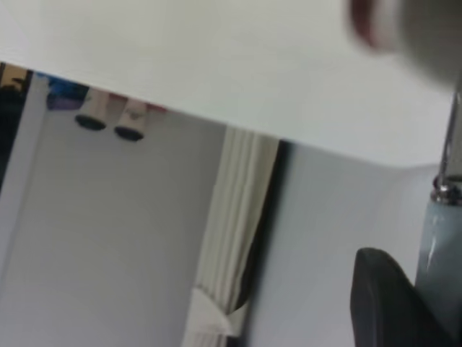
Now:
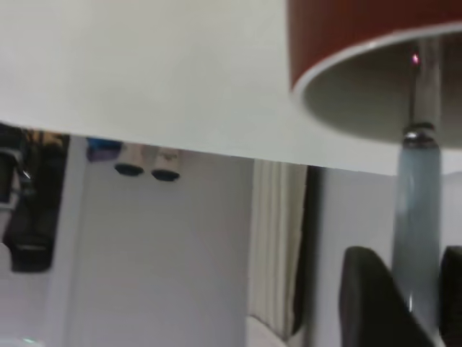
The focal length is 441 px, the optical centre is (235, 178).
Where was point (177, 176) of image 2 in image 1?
[141, 136]
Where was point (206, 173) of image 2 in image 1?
[171, 139]
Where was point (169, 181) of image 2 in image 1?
[131, 140]
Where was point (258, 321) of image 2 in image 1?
[203, 293]
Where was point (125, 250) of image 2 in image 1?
[76, 206]
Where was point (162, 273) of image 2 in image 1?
[112, 235]
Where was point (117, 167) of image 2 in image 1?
[78, 118]
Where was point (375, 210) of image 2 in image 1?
[338, 197]
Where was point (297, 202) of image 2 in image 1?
[261, 180]
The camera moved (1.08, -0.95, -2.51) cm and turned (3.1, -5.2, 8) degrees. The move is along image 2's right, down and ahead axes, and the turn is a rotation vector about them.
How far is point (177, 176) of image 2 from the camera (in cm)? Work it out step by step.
Match in image 1: (141, 136)
Lens distortion: small
Corrected for the turn = (141, 136) rotated by (-3.1, 5.2, -8) degrees = (179, 171)
Disparity in y = 171 - 176 = -5 px, too small to triangulate
Estimated depth ≈ 132.6 cm
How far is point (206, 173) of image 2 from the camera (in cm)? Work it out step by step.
Match in image 1: (171, 139)
Lens distortion: small
Corrected for the turn = (171, 139) rotated by (-3.1, 5.2, -8) degrees = (208, 170)
Disparity in y = 170 - 173 = -3 px, too small to triangulate
Estimated depth ≈ 134.7 cm
